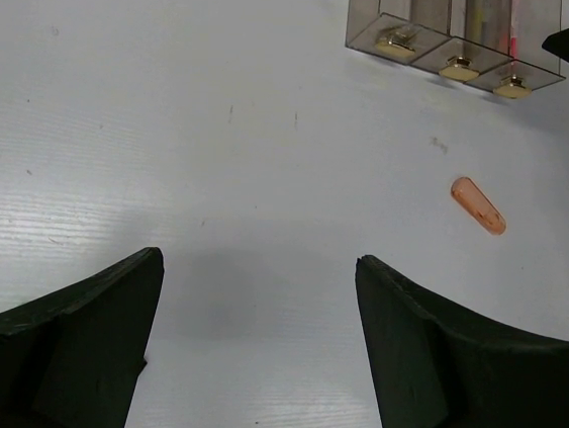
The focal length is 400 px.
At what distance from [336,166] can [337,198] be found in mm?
32

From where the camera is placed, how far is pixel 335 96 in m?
0.403

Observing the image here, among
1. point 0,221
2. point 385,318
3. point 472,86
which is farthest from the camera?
point 472,86

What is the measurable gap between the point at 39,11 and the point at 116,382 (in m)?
0.324

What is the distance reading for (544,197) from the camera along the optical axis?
50.8 centimetres

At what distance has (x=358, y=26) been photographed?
0.390m

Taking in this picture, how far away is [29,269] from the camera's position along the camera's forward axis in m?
0.294

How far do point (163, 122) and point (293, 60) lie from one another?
14.3 cm

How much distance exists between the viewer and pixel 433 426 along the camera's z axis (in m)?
0.078

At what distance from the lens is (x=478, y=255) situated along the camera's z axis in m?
0.461

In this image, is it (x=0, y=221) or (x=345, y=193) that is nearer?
(x=0, y=221)

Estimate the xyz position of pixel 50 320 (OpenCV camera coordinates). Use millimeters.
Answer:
(-48, 22, 79)

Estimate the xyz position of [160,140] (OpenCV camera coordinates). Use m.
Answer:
(-0.106, -0.063, 0.337)

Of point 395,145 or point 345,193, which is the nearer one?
point 345,193

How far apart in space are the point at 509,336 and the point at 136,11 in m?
0.368

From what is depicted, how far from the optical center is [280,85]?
38.1 cm

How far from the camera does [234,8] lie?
369 mm

